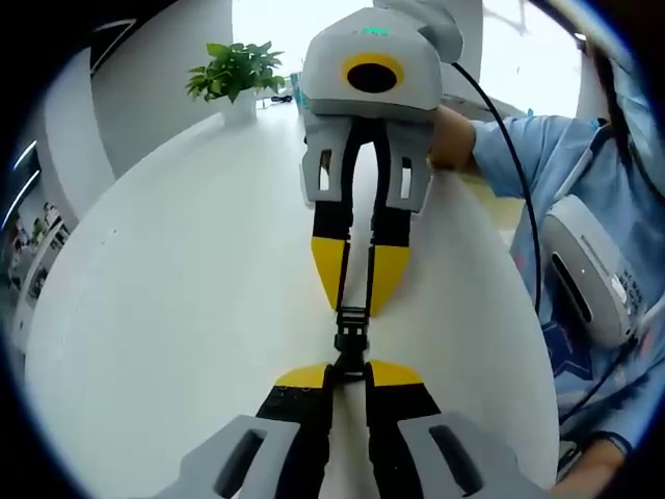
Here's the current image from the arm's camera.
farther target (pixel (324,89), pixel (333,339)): pixel (333,339)
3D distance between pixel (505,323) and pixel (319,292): 6 in
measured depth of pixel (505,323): 5 in
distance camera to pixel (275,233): 8 in
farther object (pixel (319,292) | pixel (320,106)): pixel (319,292)
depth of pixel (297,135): 17 in
